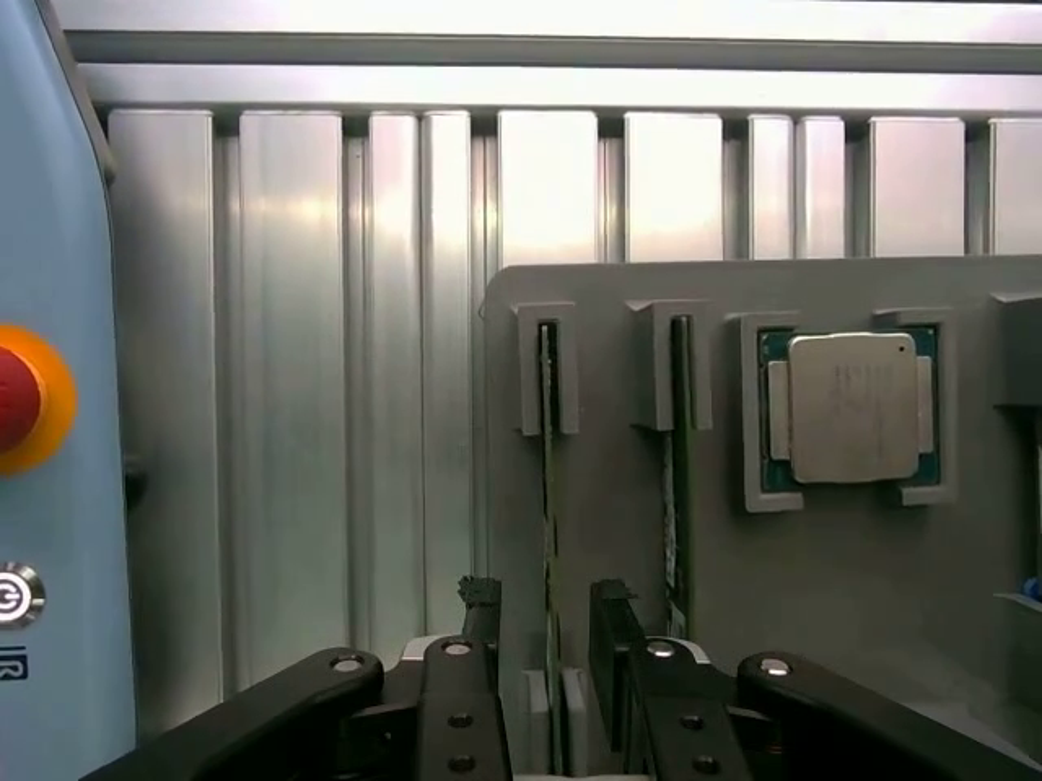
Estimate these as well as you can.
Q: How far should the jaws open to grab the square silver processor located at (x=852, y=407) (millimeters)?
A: Around 38 millimeters across.
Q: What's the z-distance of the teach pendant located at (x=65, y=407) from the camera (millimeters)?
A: I'd estimate 157 millimeters.
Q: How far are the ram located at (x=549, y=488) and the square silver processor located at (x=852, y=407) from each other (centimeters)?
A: Roughly 9.1 centimeters in a straight line.
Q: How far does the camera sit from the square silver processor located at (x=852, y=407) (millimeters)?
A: Close to 184 millimeters.
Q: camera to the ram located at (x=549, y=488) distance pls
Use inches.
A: The ram located at (x=549, y=488) sits about 6.9 inches away.
